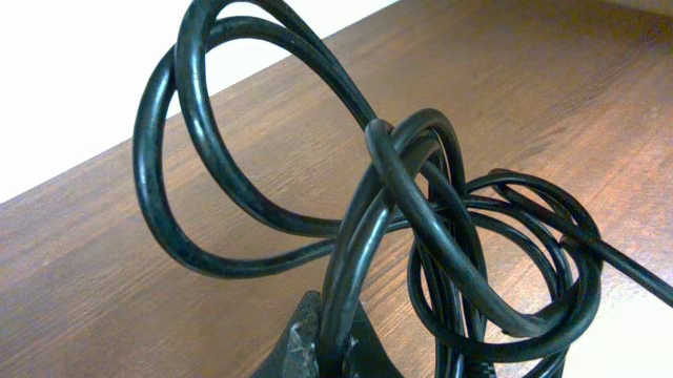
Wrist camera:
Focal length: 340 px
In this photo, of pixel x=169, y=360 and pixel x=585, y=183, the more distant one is pixel x=585, y=183.
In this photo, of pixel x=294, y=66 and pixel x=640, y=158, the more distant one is pixel x=294, y=66.
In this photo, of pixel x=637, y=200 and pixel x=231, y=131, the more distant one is pixel x=231, y=131.
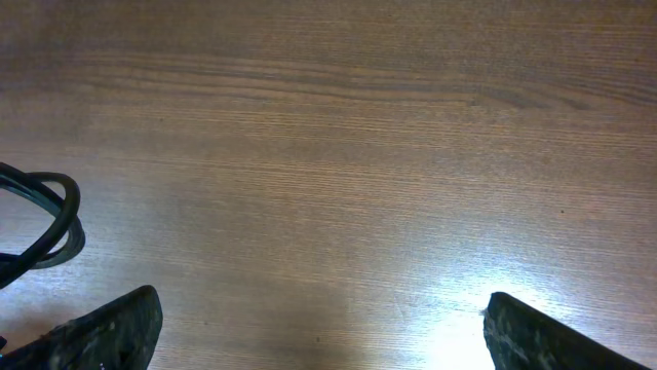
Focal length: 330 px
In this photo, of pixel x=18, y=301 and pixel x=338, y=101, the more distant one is pixel x=18, y=301.
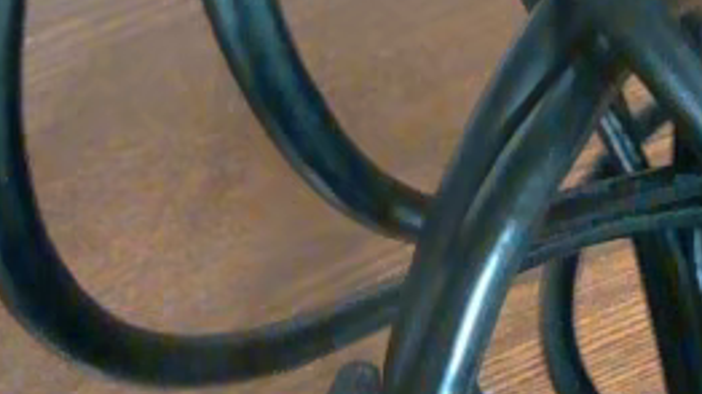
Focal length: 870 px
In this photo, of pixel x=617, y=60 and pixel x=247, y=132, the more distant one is pixel x=247, y=132.
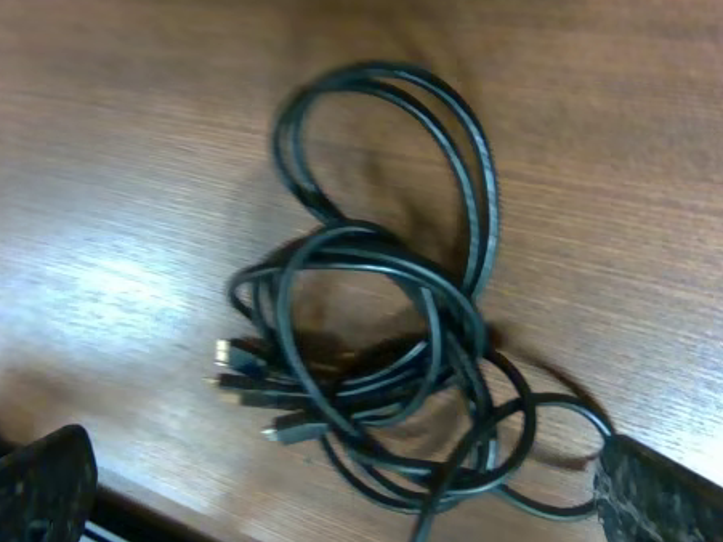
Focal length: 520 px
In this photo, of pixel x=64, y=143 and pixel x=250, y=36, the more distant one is pixel x=64, y=143.
